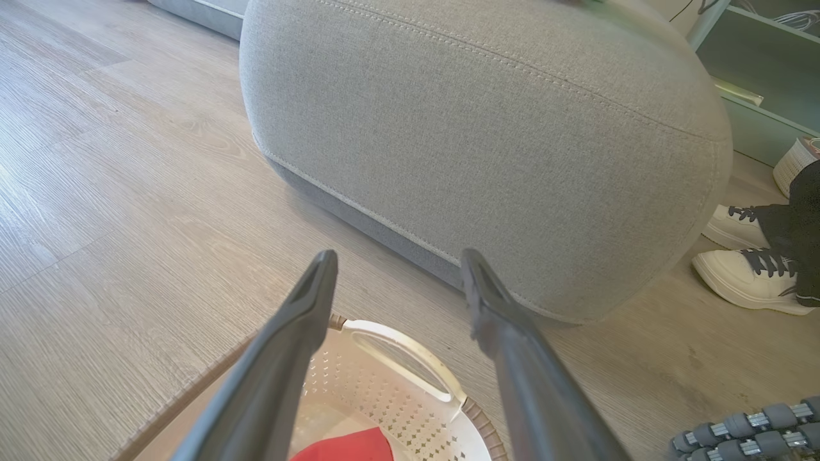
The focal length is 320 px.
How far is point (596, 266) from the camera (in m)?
0.288
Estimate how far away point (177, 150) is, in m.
0.593
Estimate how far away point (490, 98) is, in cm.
26.8
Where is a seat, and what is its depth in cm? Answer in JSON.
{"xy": [487, 129], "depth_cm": 27.6}
